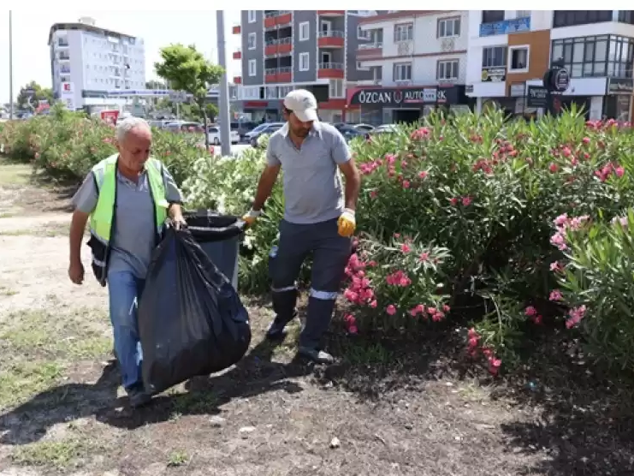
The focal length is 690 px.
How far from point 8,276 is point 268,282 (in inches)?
112

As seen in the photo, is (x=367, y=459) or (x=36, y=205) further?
(x=36, y=205)

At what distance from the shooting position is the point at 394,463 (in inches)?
122

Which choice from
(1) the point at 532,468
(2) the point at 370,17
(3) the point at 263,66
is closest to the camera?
(1) the point at 532,468

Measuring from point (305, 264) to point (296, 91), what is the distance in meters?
1.91

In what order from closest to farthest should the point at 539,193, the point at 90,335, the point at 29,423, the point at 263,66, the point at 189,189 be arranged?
the point at 29,423
the point at 539,193
the point at 90,335
the point at 189,189
the point at 263,66

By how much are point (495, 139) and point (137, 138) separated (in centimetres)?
234

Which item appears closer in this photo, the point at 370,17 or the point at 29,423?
the point at 29,423

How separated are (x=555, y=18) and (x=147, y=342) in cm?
3822

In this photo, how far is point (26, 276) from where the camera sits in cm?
687

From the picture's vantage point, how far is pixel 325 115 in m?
58.3

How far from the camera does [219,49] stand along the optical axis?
1496cm

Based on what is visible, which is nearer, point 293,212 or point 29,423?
point 29,423

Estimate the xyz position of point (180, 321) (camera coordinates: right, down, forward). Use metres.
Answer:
(-0.71, 0.43, 3.60)

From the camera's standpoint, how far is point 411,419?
352 cm

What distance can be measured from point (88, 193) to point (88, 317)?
2.01 metres

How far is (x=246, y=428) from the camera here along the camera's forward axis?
347 cm

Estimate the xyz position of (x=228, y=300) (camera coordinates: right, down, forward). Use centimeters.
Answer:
(-48, 34, 378)

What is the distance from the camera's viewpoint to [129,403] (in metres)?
3.73

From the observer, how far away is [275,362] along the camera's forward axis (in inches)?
172

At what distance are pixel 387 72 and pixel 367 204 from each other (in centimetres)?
4598

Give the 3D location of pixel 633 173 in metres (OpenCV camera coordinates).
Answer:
(1.76, -0.36, 3.87)

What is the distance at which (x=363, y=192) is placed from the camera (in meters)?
4.73
